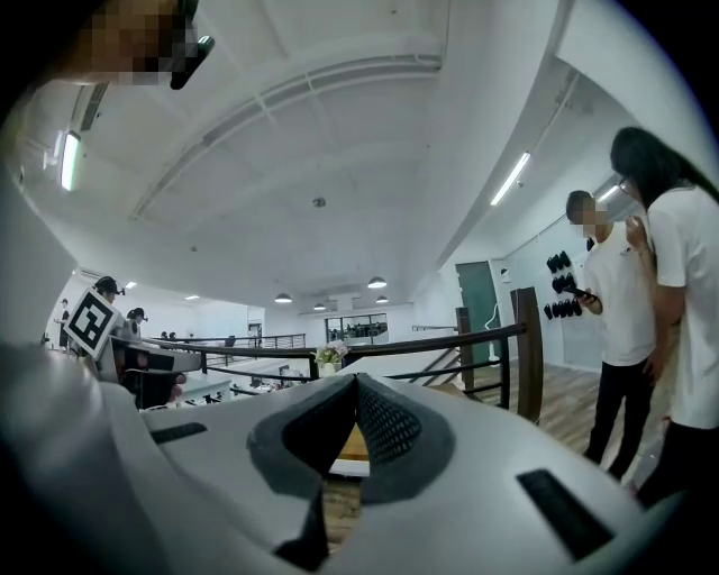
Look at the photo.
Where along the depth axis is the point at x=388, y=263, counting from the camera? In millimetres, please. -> about 5623 mm
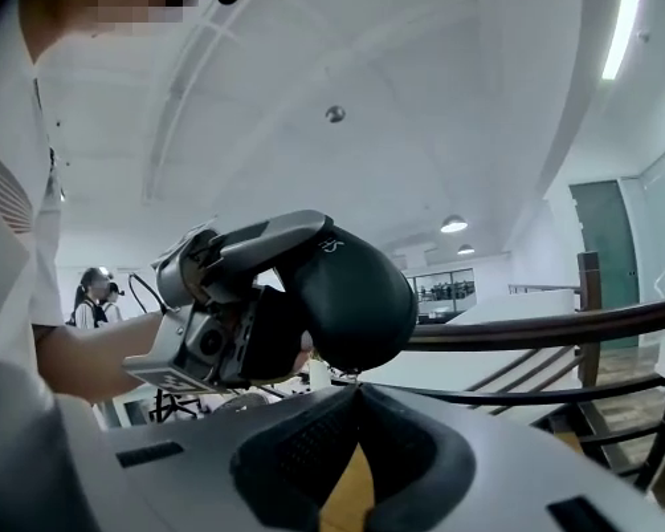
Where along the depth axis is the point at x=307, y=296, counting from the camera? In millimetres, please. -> about 120 mm
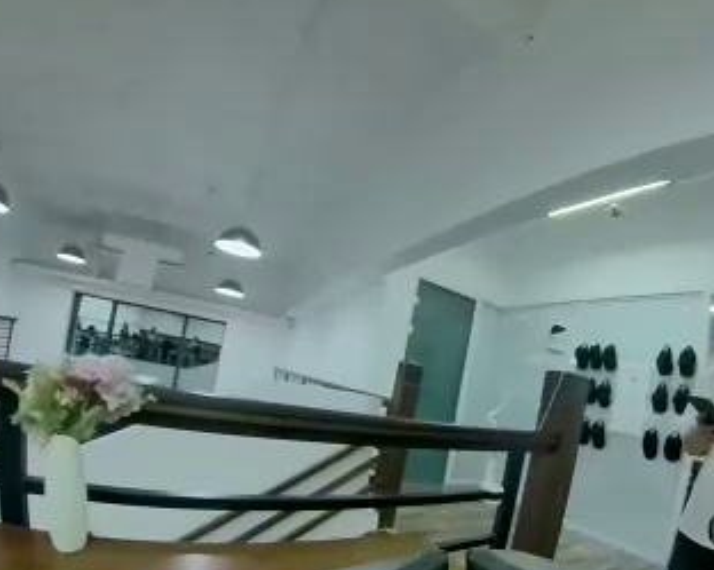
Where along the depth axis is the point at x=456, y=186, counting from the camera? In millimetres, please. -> about 2278 mm
